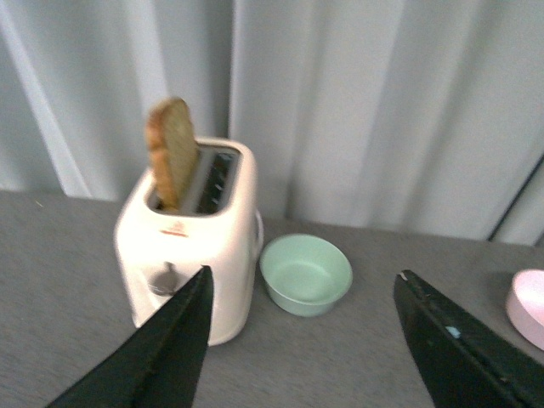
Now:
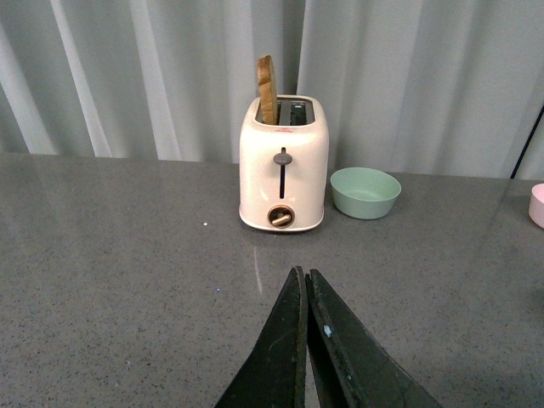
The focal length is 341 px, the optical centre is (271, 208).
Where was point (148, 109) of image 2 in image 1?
[40, 135]
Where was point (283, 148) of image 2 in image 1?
[170, 264]
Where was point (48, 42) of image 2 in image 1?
out of view
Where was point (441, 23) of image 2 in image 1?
[422, 57]
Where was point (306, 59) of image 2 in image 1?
[239, 93]
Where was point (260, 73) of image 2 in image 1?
[150, 134]
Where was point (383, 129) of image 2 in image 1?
[341, 180]
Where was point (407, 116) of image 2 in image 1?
[372, 167]
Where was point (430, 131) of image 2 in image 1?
[400, 183]
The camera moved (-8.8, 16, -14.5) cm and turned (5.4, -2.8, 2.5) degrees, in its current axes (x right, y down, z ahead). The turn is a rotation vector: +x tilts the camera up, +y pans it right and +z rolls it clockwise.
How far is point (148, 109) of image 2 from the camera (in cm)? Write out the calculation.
Same point in image 1: (40, 135)
Lens distortion: small
Without the rotation = (40, 135) rotated by (-5.4, 2.8, -2.5) degrees = (64, 179)
Shift in x = 64 − 148 = -84 px
Pixels from centre = 64 − 271 = -207 px
Depth = (focal length × move right − pixels from centre × move ahead) ÷ shift = (341 × (-8.8) − (-207) × (-14.5)) ÷ (-84) = (-3000.8 − 3001.5) ÷ (-84) = -6002.3 ÷ (-84) = 71.5 cm
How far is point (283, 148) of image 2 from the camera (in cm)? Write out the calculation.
Same point in image 1: (170, 264)
Lens distortion: small
Without the rotation = (170, 264) rotated by (-5.4, 2.8, -2.5) degrees = (189, 301)
Shift in y = 301 − 148 = 153 px
Pixels from centre = 301 − 208 = 93 px
Depth = (focal length × move down − pixels from centre × move ahead) ÷ shift = (341 × 16 − 93 × (-14.5)) ÷ 153 = (5456 − (-1348.5)) ÷ 153 = 6804.5 ÷ 153 = 44.5 cm
